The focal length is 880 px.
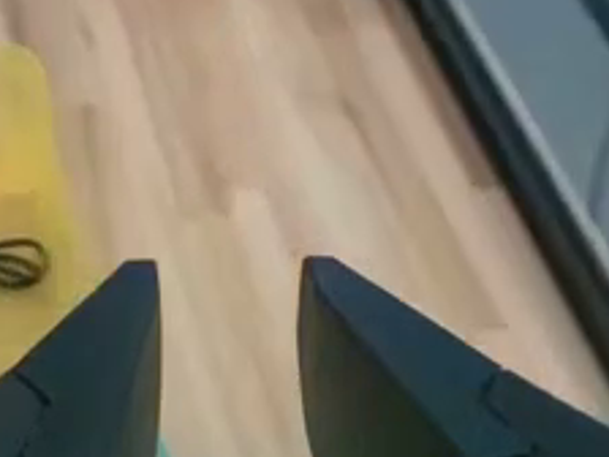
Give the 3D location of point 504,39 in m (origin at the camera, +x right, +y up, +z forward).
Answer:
(0.385, 0.375, 1.799)

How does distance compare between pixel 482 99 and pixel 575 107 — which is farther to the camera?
pixel 575 107

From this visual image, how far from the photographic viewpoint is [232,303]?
17.28 inches

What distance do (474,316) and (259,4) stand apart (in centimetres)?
22.5

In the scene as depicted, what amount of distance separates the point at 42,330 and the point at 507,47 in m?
1.529

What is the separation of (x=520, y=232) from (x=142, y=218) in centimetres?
20.4

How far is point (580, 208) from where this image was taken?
0.503 m

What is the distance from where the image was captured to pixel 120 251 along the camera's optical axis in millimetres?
436

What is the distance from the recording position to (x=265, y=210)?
46.9cm

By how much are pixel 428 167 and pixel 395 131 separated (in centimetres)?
2.7

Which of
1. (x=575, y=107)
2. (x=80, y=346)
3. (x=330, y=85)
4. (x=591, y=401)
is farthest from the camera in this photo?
(x=575, y=107)

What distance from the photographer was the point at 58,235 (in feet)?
1.334

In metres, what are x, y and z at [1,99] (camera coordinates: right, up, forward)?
(-0.151, 0.064, 0.420)

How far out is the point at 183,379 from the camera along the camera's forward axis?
0.414 m

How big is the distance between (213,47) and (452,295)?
19.4cm

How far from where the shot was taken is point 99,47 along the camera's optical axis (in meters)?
0.495

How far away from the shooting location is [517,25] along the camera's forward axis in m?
1.829

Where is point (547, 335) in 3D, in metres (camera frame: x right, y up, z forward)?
(0.118, -0.052, 0.475)

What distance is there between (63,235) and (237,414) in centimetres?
11.4

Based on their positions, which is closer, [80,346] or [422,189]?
[80,346]

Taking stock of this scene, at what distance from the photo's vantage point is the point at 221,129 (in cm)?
48.8

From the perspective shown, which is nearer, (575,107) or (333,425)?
(333,425)

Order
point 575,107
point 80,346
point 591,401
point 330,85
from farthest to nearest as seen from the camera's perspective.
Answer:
point 575,107
point 330,85
point 591,401
point 80,346
